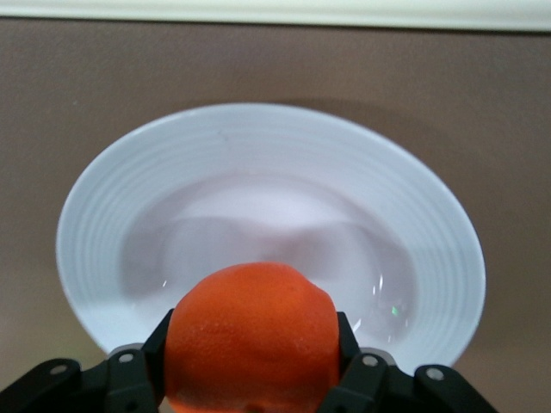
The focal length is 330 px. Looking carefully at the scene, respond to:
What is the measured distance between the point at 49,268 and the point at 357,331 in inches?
8.10

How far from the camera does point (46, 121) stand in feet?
0.549

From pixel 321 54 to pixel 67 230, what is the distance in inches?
5.69

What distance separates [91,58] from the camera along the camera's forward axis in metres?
0.149

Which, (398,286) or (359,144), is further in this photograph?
(398,286)

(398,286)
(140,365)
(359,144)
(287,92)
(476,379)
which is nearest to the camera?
(140,365)

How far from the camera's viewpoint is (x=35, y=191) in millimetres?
191

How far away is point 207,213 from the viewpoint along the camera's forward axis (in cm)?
16.7

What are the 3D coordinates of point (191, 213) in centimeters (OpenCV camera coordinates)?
(-4.3, 0.2, 16.6)

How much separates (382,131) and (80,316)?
0.641 ft

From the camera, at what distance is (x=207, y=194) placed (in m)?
0.158

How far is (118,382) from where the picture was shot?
0.313 ft

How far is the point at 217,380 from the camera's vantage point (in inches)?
4.35

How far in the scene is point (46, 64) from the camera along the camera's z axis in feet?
0.501

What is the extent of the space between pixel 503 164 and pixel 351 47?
8.9 cm

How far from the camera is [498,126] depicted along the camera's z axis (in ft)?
0.476

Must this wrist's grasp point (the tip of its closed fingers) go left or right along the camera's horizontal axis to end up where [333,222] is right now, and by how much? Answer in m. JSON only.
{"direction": "right", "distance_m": 0.037}

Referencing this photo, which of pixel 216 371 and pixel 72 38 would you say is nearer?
pixel 216 371

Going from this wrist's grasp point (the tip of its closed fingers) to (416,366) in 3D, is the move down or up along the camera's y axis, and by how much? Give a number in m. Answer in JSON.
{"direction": "down", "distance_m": 0.026}

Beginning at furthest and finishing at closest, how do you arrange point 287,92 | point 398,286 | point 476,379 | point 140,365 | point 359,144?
point 476,379 > point 398,286 > point 287,92 > point 359,144 > point 140,365

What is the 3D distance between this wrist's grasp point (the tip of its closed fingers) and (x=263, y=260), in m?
0.040

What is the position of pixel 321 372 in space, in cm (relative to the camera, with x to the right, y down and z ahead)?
(1.5, 5.5, 11.2)

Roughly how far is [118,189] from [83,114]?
0.153 ft

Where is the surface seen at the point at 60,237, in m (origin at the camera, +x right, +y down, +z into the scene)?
(-0.108, 0.013, 0.164)

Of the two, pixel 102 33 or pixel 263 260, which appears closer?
pixel 102 33

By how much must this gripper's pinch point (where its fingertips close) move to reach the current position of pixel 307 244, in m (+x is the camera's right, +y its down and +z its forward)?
(0.026, -0.044, 0.011)

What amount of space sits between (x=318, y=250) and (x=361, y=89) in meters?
0.082
